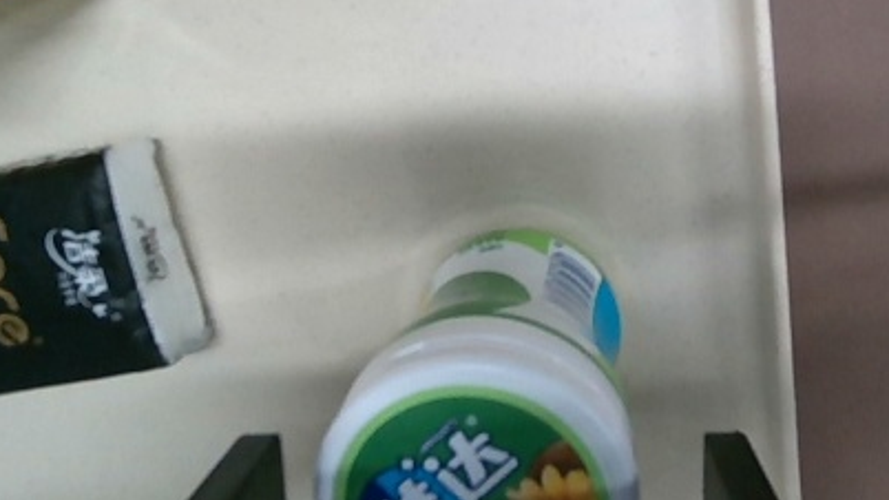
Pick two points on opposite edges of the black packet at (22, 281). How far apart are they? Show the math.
Real span ≈ 5.2 cm
Endpoints: (1, 171), (42, 386)
Span in the image = sqrt((42 - 1)^2 + (386 - 171)^2) = 219 px
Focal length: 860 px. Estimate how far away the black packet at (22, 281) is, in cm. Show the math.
Depth = focal length * real span / span in the image = 860 * 5.2 / 219 = 20.4 cm
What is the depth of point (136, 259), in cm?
19.5
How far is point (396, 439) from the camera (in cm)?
13.6
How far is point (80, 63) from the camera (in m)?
0.21
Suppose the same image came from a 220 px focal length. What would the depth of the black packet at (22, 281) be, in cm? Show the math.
Depth = focal length * real span / span in the image = 220 * 5.2 / 219 = 5.2 cm
